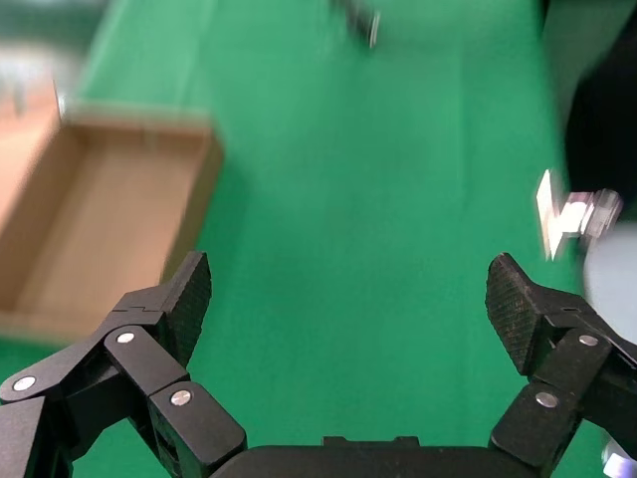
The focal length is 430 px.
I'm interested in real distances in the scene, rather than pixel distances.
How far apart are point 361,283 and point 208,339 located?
152 millimetres

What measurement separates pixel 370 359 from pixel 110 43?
1.726ft

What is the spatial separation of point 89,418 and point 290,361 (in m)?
0.296

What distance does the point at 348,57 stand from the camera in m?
0.532

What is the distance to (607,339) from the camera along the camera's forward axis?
0.105 m

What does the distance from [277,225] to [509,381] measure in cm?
25.8

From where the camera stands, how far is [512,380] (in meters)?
0.365

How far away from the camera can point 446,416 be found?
0.358 metres

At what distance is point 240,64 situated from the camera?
541mm

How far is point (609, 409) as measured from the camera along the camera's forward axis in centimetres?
10.1

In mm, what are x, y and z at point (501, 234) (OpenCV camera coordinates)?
(179, -4, 422)

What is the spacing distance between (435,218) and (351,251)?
91 mm

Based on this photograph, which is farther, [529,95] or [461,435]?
[529,95]

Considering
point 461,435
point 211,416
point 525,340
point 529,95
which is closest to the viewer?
point 211,416

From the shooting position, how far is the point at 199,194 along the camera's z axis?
443 millimetres

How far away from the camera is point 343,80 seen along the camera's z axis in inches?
20.38

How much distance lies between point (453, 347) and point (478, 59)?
345 millimetres

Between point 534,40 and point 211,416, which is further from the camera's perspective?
point 534,40

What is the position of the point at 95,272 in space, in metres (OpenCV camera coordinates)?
(-0.225, 0.034, 0.435)

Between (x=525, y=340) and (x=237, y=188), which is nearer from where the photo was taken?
(x=525, y=340)

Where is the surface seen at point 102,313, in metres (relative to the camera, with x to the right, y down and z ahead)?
(-0.208, 0.072, 0.416)

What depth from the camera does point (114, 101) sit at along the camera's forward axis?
53.1 centimetres

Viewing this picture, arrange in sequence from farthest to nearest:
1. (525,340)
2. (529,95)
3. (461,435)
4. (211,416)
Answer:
(529,95) → (461,435) → (525,340) → (211,416)
